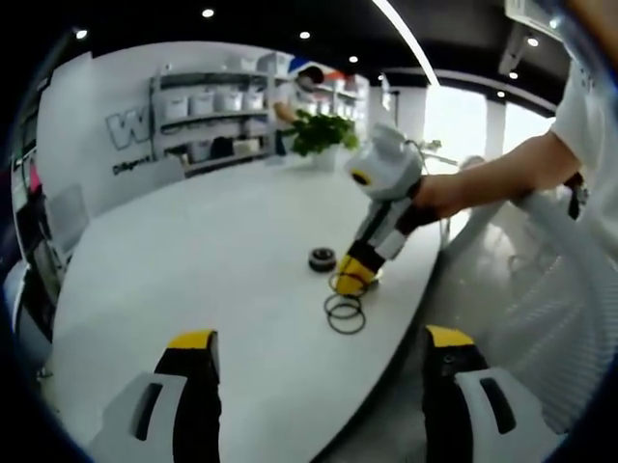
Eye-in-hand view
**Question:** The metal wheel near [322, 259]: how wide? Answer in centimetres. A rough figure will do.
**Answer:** Best guess: 4 cm.

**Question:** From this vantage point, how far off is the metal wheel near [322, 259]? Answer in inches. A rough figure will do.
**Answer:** It's about 12 in away.

